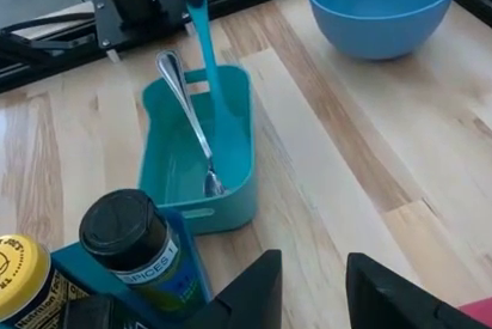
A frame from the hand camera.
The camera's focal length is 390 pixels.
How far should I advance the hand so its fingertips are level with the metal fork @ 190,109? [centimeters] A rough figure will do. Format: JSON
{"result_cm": 27}
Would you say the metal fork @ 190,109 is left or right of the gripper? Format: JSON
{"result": "left"}
